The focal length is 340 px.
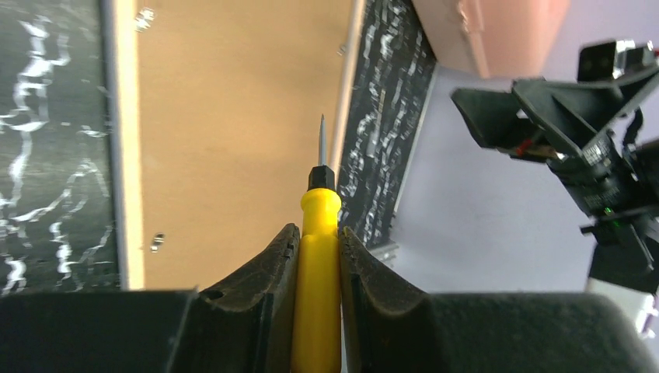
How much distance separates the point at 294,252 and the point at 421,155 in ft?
2.678

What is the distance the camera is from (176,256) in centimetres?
38.4

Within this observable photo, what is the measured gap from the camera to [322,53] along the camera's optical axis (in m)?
0.466

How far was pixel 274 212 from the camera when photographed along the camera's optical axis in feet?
1.607

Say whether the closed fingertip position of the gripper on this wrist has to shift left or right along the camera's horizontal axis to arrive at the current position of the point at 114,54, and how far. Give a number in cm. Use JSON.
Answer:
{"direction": "left", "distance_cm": 17.1}

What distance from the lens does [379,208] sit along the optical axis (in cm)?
78.5

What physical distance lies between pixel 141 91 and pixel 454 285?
807 mm

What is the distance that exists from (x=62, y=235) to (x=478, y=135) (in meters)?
0.430

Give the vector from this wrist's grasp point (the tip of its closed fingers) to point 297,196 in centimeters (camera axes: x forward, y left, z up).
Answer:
(37.0, 3.8, 0.7)

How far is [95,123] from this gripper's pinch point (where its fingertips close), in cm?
25.5

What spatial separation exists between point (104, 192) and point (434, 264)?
0.773m

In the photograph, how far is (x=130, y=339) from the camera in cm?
3.1

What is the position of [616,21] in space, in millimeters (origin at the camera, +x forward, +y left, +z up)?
(634, -559, 321)

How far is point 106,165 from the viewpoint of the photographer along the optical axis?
30.9 centimetres

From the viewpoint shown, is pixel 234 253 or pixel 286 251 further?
pixel 234 253

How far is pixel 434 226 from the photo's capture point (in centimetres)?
86.8

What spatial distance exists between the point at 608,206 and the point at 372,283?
39.3 cm

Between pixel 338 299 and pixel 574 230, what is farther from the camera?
pixel 574 230

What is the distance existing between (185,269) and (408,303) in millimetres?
413

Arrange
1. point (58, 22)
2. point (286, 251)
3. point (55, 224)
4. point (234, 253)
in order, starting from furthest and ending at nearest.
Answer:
point (234, 253), point (55, 224), point (58, 22), point (286, 251)

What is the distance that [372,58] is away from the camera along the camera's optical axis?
0.579 m

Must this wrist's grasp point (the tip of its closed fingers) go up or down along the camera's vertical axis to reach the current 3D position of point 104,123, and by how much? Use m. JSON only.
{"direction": "up", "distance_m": 0.077}

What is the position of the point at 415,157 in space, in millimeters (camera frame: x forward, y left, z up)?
(887, -242, 86)

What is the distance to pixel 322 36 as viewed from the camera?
0.456 m

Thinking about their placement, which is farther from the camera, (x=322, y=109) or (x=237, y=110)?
(x=322, y=109)

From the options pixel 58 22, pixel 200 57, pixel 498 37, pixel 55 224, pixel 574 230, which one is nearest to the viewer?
pixel 58 22

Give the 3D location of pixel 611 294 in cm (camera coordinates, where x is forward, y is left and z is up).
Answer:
(35.9, -31.1, -11.4)
